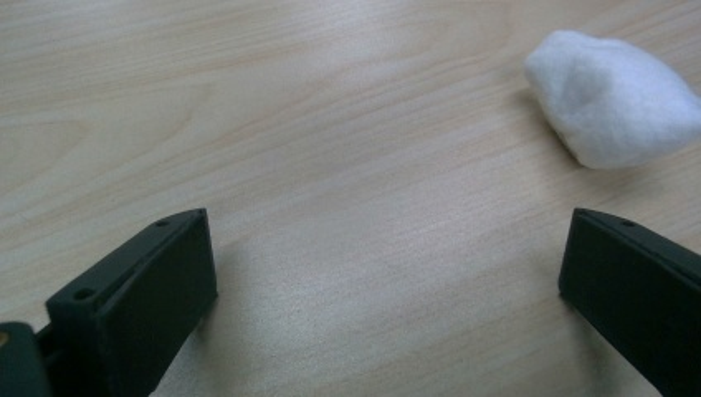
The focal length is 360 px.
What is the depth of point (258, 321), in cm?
9.2
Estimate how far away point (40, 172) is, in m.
0.11
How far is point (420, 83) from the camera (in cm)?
12.9
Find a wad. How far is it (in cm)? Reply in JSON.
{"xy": [609, 98], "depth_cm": 9.5}
